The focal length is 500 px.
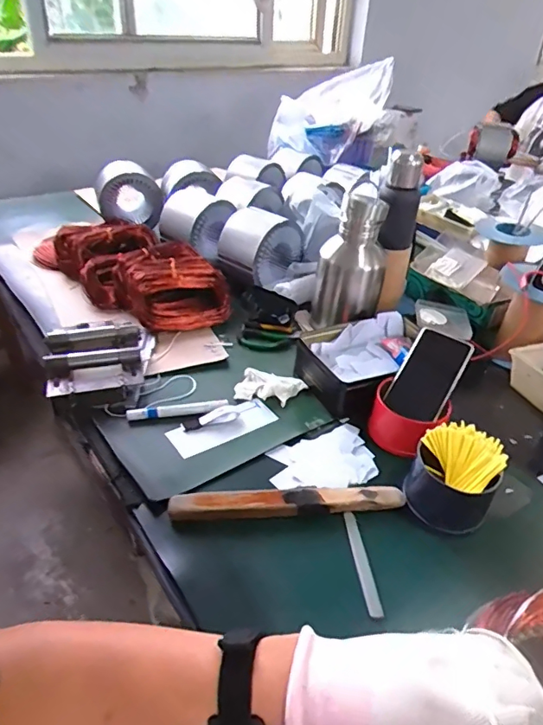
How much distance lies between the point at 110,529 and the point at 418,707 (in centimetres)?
139.7

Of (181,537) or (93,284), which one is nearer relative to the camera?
(181,537)

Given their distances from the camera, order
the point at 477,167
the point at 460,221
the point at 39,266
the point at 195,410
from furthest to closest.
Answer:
the point at 477,167
the point at 460,221
the point at 39,266
the point at 195,410

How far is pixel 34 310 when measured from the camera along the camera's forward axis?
44.26 inches

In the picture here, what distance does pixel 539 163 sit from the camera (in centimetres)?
182.7

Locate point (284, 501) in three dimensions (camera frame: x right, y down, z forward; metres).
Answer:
(0.016, 0.164, 0.586)

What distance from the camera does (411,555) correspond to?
60.6 cm

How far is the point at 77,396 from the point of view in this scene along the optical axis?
0.71 metres

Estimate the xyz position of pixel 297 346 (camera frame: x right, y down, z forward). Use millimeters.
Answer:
(44, -27, 829)

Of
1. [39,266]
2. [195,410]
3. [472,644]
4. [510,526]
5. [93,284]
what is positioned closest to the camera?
[472,644]

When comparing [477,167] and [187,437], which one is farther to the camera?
[477,167]

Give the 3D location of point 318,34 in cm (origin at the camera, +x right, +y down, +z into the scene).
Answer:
(20.9, -145.4, 219.7)

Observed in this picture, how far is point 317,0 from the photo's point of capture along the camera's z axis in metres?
2.14

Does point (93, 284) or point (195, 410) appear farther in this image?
point (93, 284)

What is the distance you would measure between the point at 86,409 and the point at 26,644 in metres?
0.42

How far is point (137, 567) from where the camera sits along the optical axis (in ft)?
4.32

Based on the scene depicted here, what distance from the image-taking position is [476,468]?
590mm

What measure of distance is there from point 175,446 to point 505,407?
21.07 inches

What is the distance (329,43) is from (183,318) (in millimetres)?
1965

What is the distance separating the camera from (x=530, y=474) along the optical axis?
0.69m

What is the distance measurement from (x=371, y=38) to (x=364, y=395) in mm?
2270

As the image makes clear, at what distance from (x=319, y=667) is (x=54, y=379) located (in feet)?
1.87

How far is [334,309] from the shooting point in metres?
0.90
